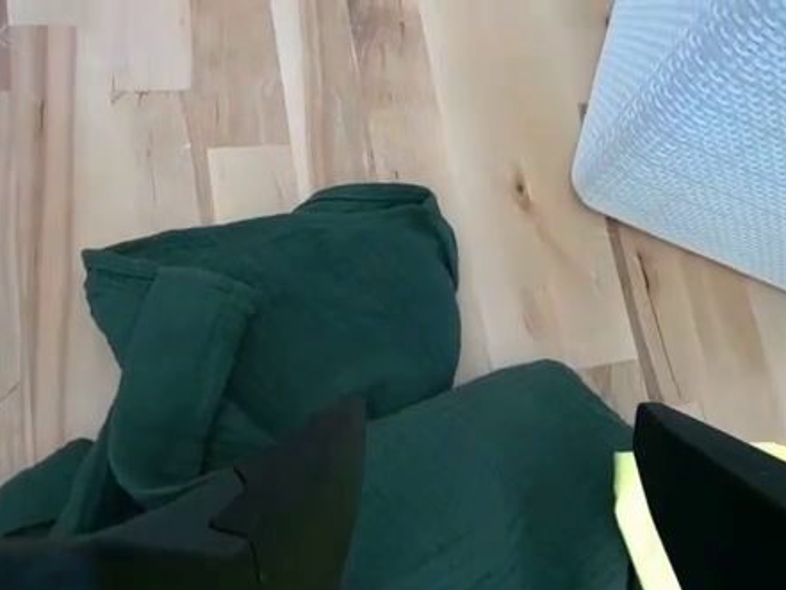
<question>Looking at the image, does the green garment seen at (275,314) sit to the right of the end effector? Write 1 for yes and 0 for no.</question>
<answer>0</answer>
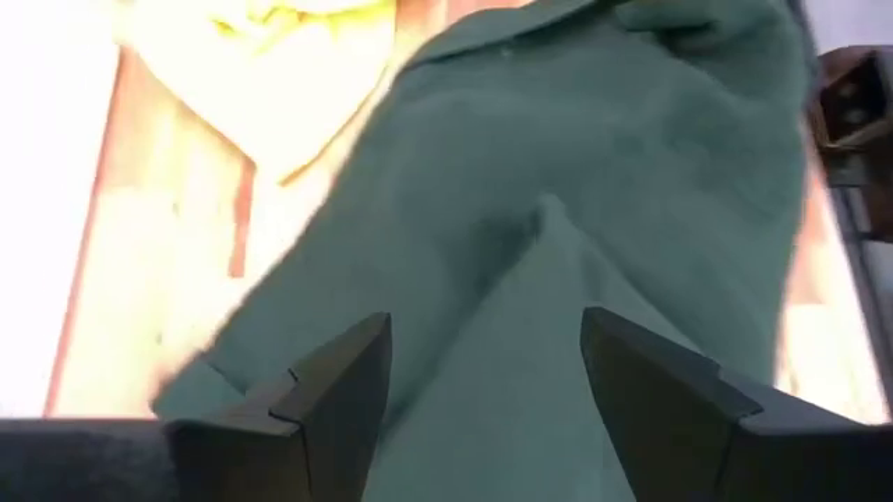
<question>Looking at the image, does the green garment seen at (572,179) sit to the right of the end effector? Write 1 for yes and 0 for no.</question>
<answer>1</answer>
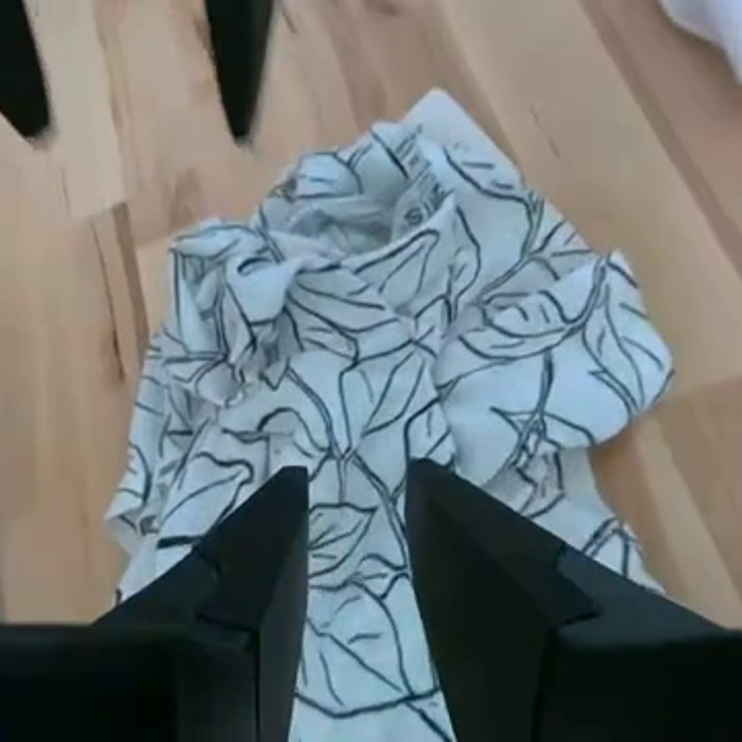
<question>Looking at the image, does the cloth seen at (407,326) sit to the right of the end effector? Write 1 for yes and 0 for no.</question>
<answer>1</answer>
